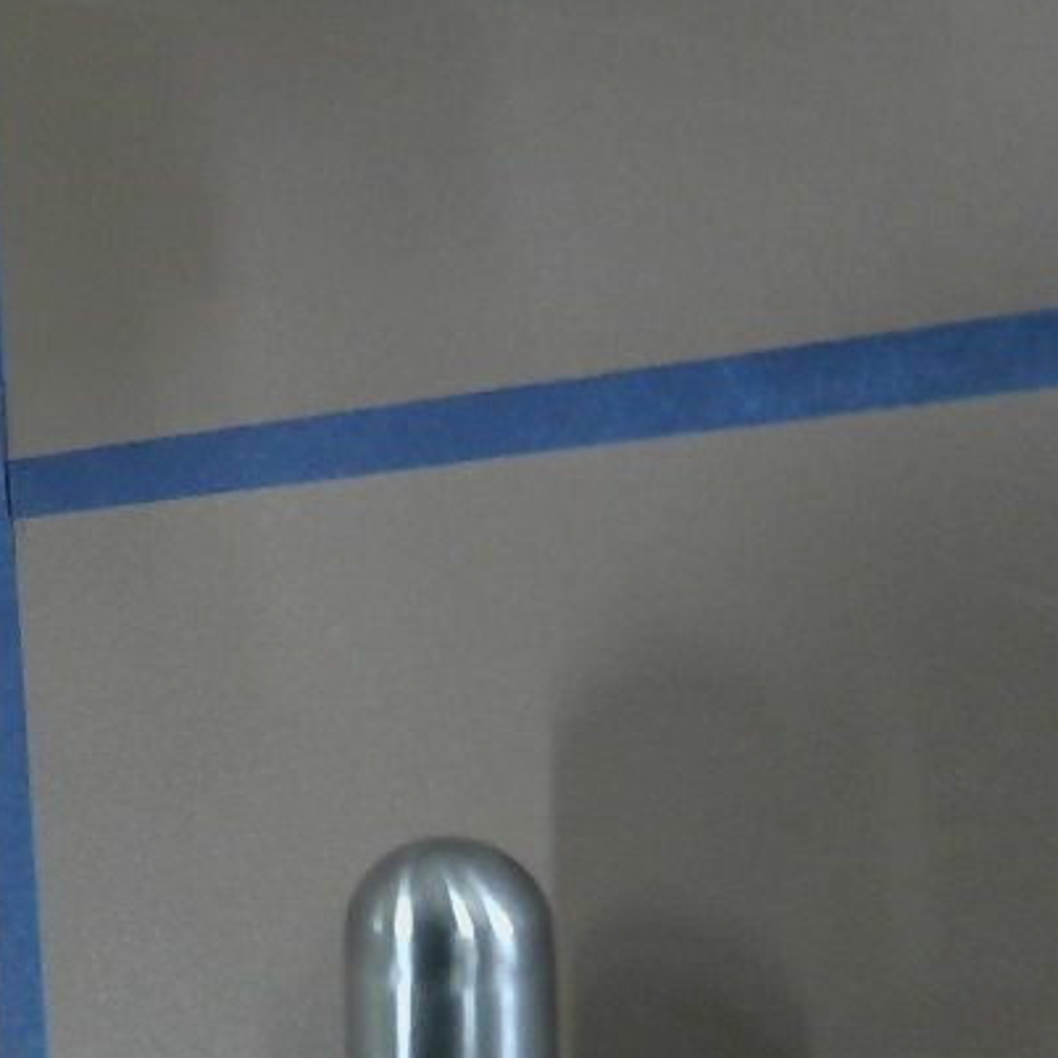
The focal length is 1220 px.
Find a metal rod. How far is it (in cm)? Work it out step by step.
Location: (451, 927)
Opposite edges: (348, 1038), (554, 1038)
Apparent size = 554 - 348 = 206 px
True size ≈ 2.3 cm
Distance = focal length * true size / apparent size = 1220 * 2.3 / 206 = 13.6 cm
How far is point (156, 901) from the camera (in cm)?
19.1
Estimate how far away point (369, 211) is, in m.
0.18
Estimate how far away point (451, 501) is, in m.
0.18
